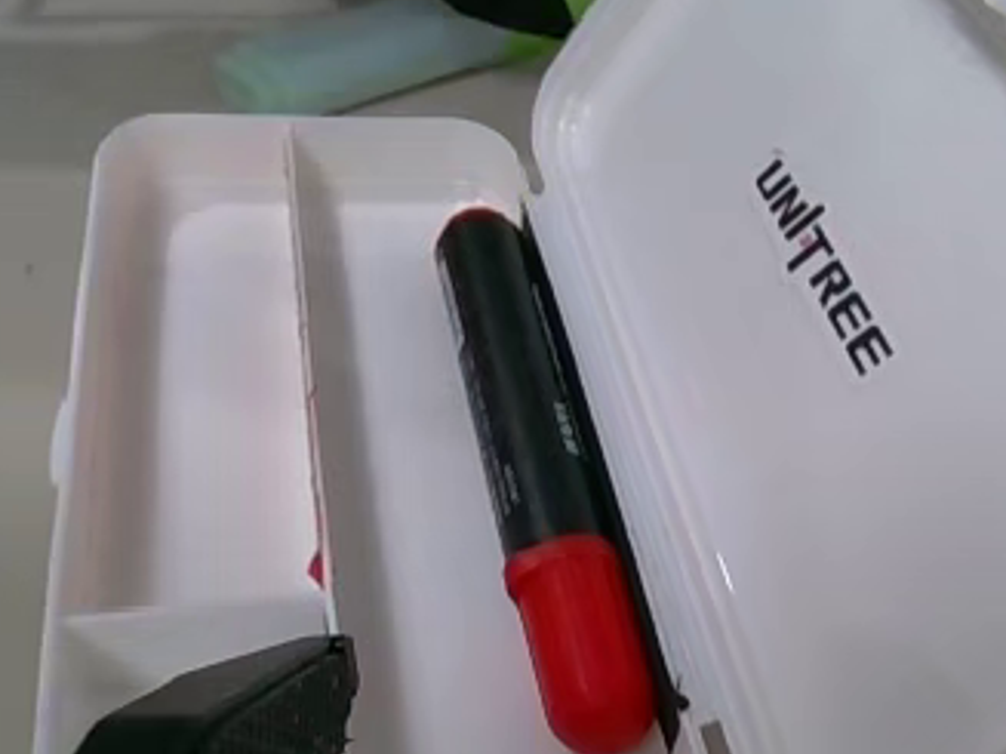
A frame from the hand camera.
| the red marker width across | 0.6 inches. |
